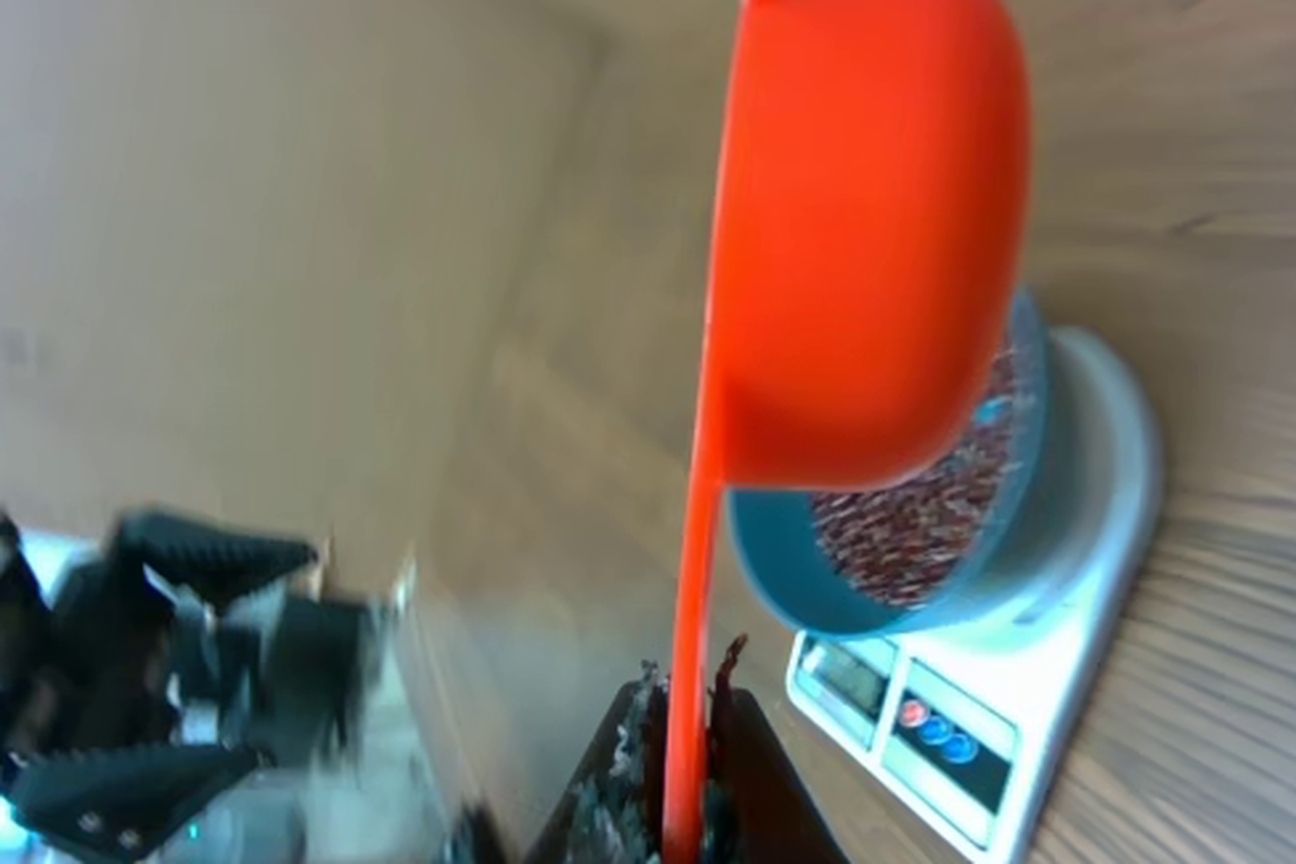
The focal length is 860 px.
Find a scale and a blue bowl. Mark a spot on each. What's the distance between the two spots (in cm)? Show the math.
Scale: pixel (947, 706), depth ≈ 36.6 cm
Blue bowl: pixel (801, 587), depth ≈ 36.7 cm
Offset across the image ≈ 8.1 cm
Depth offset = 36.7 − 36.6 = 0.1 cm
Total distance = √(offset across the image² + depth offset²) = √(8.1² + 0.1²) = 8.1 cm
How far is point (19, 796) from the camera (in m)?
0.30
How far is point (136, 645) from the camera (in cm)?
36.9
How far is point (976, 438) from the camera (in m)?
0.35
